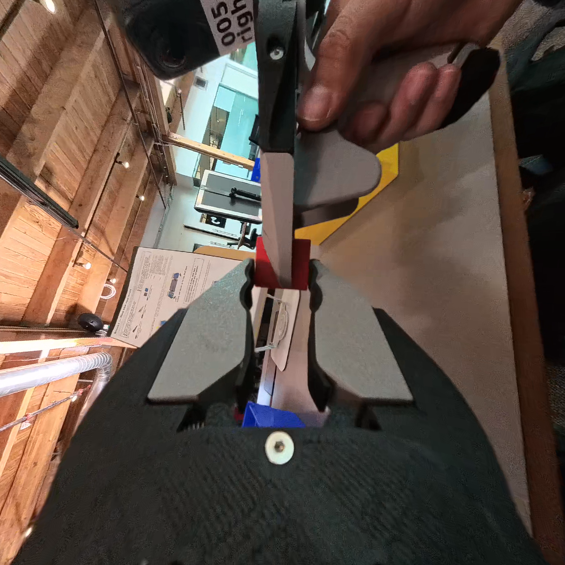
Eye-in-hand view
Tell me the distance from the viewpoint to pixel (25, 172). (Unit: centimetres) About 262.4 centimetres from the camera.
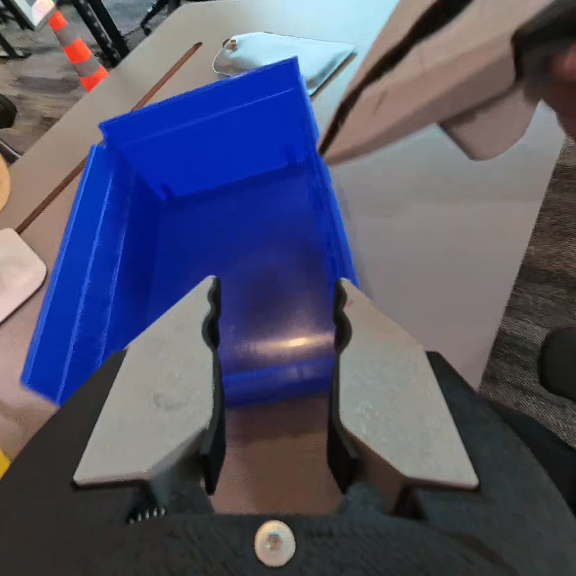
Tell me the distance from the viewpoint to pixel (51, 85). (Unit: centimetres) About 283.3 centimetres from the camera.
